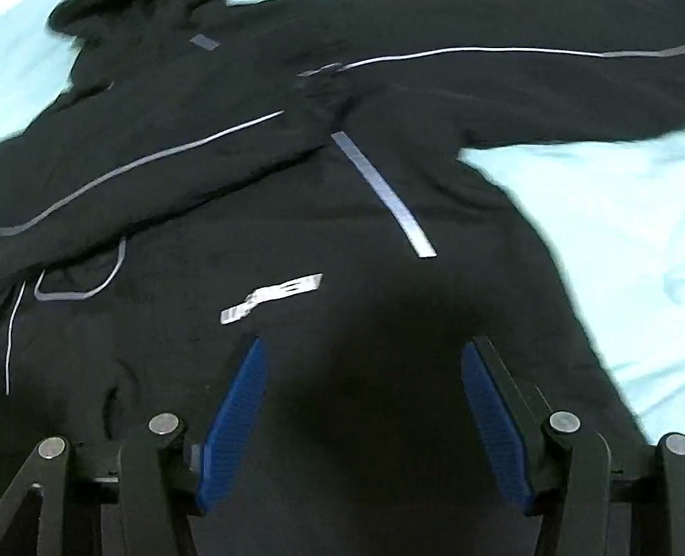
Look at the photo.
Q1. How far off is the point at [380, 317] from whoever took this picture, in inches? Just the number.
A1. 10.3

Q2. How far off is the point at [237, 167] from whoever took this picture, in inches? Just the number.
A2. 12.7

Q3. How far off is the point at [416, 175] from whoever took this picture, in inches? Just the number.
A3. 11.3

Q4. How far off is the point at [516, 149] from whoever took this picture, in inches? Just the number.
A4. 11.7

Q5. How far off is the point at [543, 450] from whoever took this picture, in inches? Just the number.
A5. 2.7

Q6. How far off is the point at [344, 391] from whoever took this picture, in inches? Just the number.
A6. 9.7

